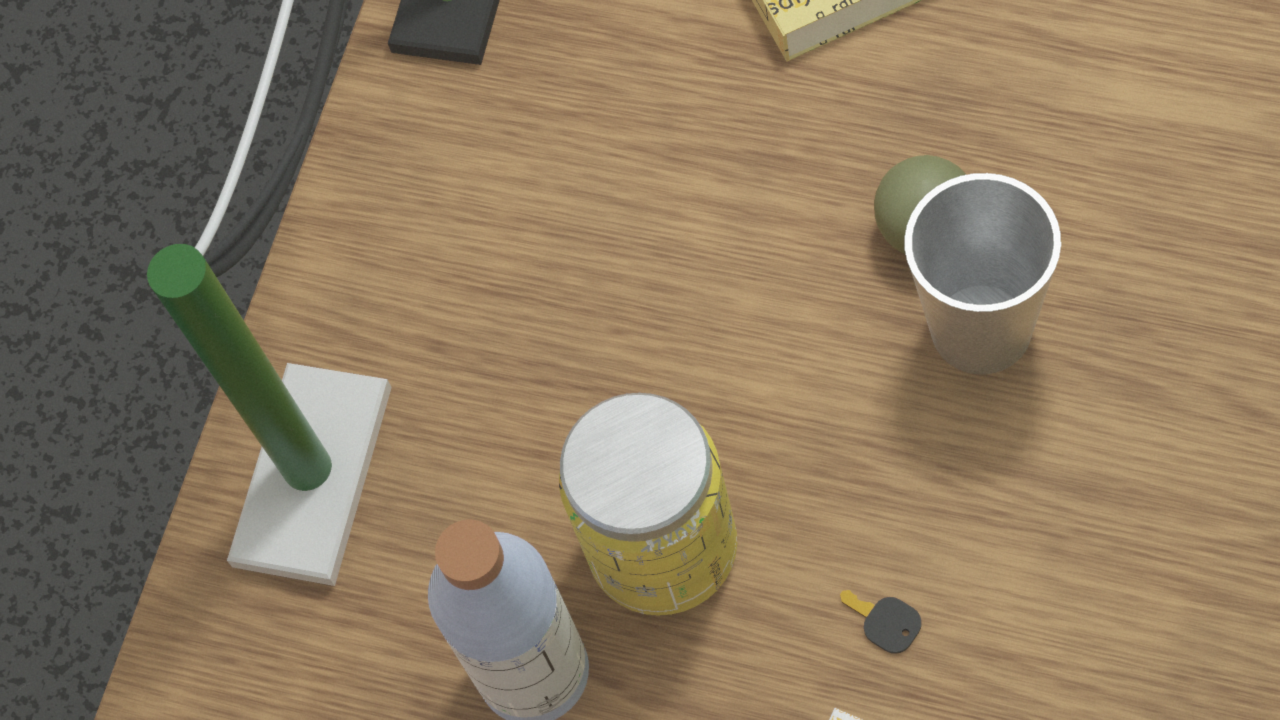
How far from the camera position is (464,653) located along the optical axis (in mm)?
1174

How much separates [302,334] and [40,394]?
112.8 cm

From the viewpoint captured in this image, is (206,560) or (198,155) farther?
(198,155)

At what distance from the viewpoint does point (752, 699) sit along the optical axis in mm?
1266

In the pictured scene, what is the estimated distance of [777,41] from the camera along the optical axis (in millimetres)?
1421

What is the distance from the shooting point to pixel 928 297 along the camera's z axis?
48.98 inches

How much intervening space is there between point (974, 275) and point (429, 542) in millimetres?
332

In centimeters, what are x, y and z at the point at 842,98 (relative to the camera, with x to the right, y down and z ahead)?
(11.7, -15.1, 140.7)

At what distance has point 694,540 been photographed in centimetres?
120.8

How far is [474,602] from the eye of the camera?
1136 mm

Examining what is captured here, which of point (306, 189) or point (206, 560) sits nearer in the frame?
point (206, 560)

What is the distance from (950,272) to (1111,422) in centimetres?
11.8

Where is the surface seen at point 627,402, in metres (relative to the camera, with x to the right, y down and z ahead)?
(-0.006, 0.021, 1.208)

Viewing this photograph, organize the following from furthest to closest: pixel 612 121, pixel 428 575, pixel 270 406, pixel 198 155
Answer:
pixel 198 155
pixel 612 121
pixel 428 575
pixel 270 406

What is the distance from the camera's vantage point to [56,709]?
229.6cm

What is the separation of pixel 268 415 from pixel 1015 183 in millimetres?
401

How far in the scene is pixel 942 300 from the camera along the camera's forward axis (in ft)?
4.04
